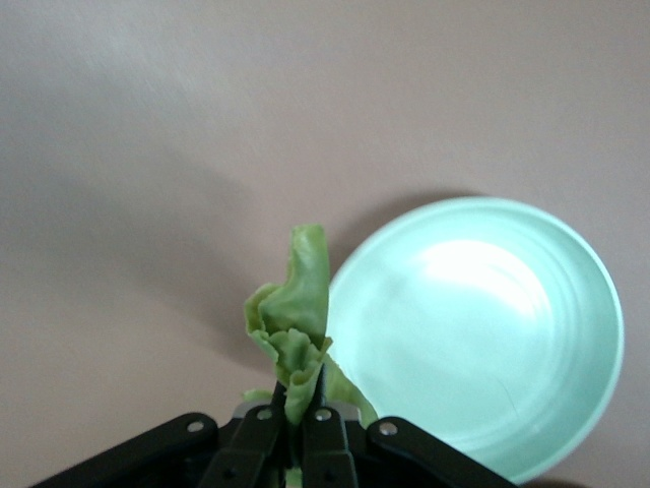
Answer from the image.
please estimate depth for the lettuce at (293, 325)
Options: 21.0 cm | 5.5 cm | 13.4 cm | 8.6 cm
13.4 cm
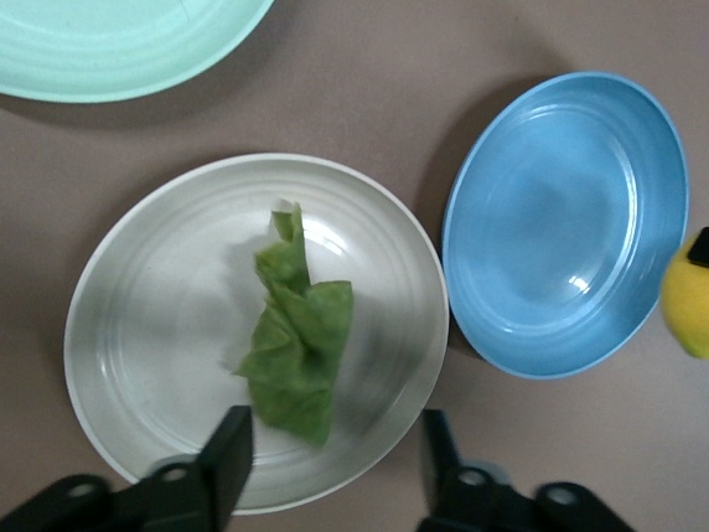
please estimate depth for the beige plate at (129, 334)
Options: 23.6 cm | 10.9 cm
23.6 cm
